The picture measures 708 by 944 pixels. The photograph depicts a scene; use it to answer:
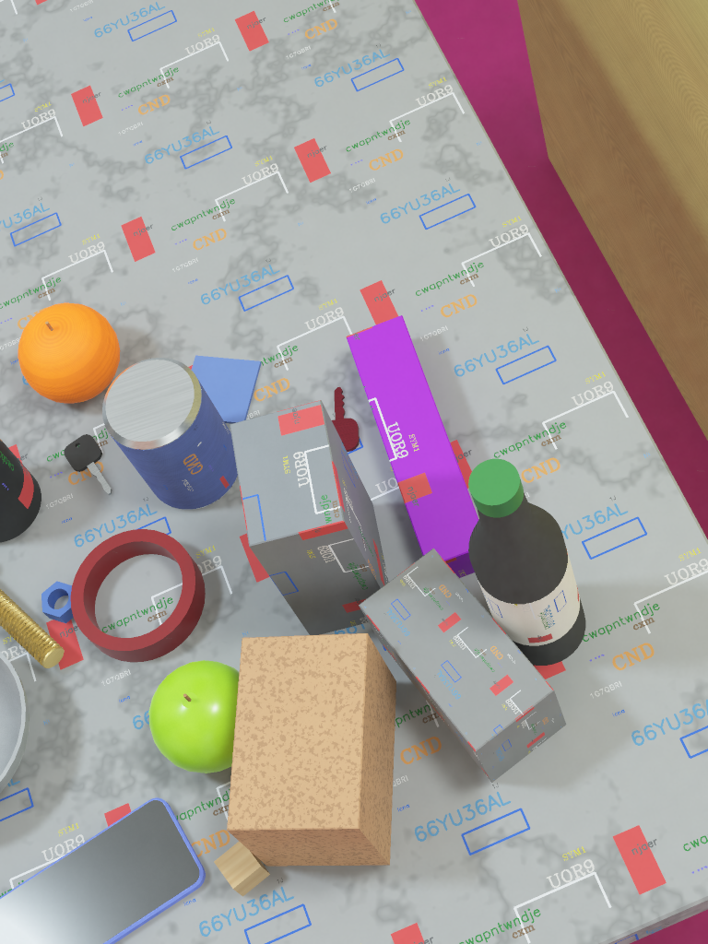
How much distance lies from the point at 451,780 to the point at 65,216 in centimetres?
60.0

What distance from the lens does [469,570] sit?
47.46 inches

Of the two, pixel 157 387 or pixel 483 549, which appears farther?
pixel 157 387

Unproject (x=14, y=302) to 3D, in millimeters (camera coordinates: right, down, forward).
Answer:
(-282, -140, 1410)

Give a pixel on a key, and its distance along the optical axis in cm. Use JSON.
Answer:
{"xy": [86, 457], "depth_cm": 132.3}

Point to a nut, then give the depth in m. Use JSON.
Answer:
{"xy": [51, 601], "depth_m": 1.269}

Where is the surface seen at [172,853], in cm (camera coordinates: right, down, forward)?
(-12.4, 26.0, 116.1)

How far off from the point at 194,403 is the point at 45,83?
46.1 centimetres

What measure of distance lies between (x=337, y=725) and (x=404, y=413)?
263 mm

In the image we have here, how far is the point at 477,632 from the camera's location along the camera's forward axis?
3.653ft

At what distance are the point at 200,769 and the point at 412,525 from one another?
22.4 centimetres

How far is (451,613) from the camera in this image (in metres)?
1.123

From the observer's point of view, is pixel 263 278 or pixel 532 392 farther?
pixel 263 278

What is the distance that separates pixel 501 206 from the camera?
4.415ft

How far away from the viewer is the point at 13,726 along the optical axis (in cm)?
122.7

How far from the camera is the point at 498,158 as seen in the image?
1.367 meters

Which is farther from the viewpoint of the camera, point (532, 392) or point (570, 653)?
point (532, 392)

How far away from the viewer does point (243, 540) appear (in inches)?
49.78

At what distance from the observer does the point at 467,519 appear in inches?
46.88
